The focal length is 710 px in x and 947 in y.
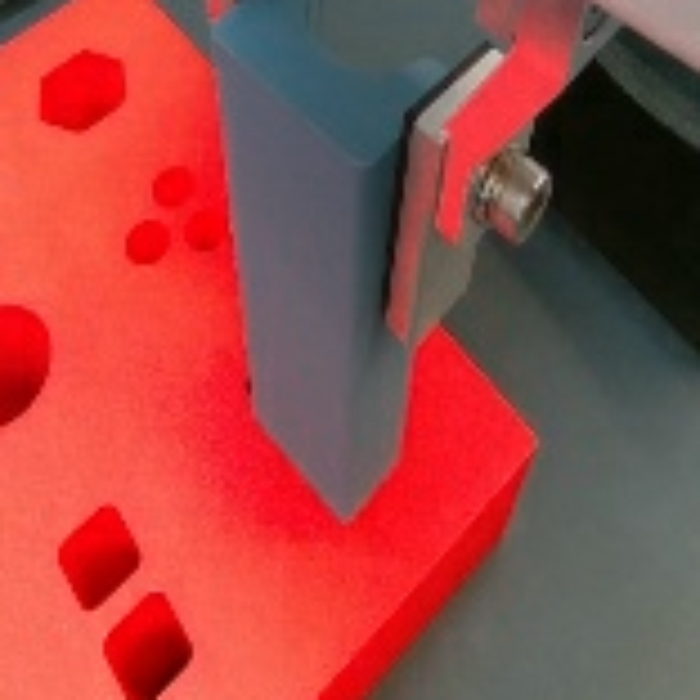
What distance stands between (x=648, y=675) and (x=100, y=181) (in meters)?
0.220

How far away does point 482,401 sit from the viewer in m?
0.210

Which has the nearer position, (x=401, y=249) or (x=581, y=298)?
(x=401, y=249)

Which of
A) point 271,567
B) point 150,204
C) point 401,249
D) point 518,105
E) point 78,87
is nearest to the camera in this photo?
point 518,105

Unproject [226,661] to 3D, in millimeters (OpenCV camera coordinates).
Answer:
(-31, 59, 176)

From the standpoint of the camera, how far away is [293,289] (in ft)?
0.464

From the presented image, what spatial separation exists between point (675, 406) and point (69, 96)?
0.253 metres

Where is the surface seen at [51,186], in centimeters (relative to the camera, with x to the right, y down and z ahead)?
(-10.6, -4.4, 24.3)

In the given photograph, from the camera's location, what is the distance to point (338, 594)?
0.184m

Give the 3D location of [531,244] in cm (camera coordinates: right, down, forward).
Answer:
(7.5, -3.3, 30.0)

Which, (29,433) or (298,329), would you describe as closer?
(298,329)

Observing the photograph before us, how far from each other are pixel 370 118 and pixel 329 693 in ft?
0.384

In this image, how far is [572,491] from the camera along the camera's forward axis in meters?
0.253

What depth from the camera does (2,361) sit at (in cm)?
23.3

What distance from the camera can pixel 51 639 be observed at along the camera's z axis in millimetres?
177

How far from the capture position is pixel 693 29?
0.221 ft

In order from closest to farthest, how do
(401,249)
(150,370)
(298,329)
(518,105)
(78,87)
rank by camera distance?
1. (518,105)
2. (401,249)
3. (298,329)
4. (150,370)
5. (78,87)

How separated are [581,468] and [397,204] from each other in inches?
6.47

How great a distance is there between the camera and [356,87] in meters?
0.116

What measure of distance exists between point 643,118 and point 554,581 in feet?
0.409

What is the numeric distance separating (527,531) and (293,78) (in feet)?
0.547

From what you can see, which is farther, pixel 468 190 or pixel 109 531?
pixel 109 531

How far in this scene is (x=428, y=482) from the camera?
198mm
